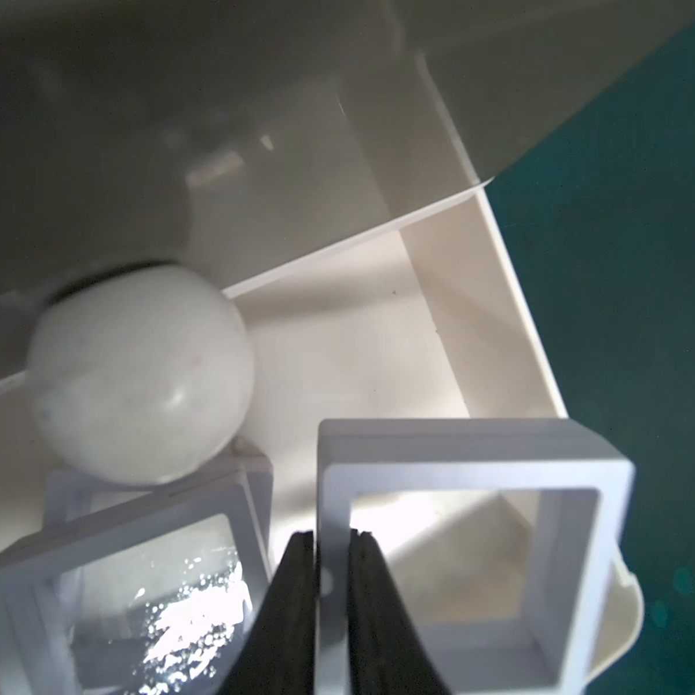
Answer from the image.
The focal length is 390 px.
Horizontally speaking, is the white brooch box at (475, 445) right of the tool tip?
Yes.
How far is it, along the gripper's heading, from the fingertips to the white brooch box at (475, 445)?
Roughly 7 millimeters.
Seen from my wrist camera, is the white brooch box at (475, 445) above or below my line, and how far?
27 millimeters up.
